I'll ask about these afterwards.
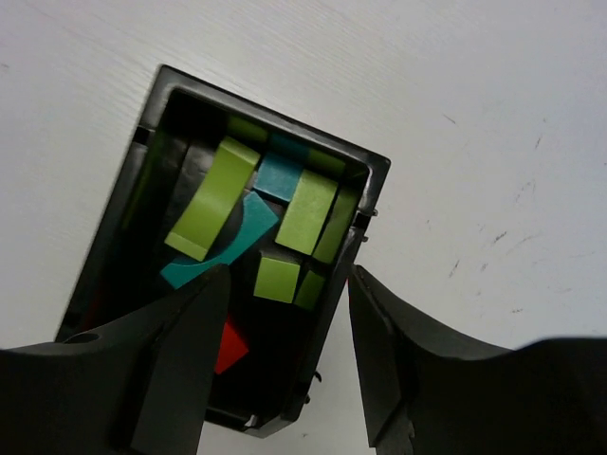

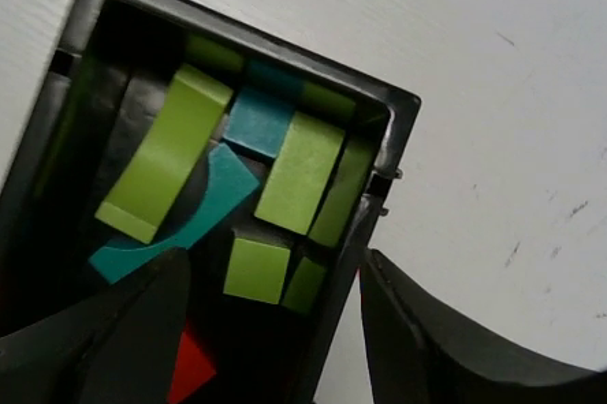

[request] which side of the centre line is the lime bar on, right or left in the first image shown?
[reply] Left
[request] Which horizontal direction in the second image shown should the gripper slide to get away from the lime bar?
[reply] Right
